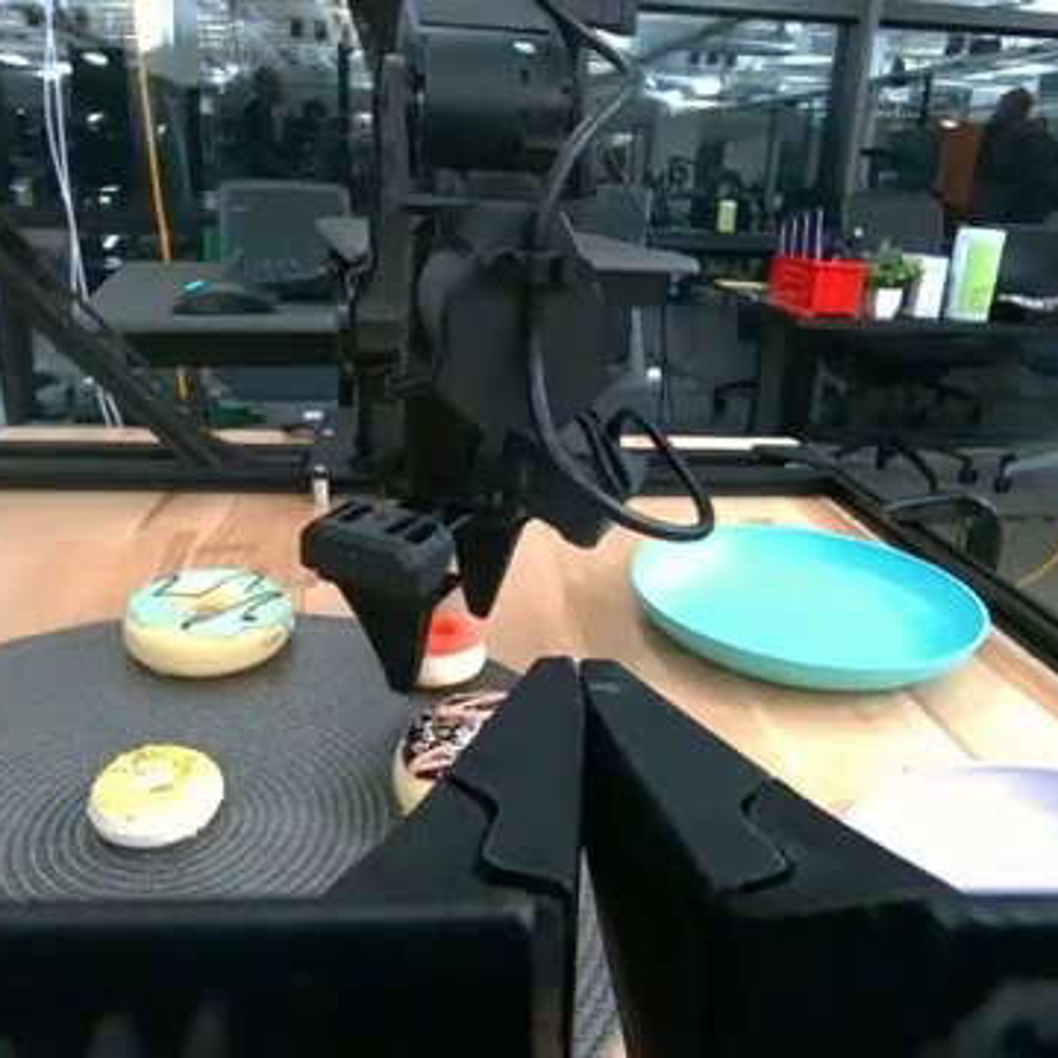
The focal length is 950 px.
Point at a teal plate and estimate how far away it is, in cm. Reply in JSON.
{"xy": [809, 606], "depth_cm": 58.0}
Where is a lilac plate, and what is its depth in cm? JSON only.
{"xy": [1003, 827], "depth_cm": 38.1}
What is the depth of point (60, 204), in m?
3.407
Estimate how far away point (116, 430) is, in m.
0.888
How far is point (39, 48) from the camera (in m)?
3.265
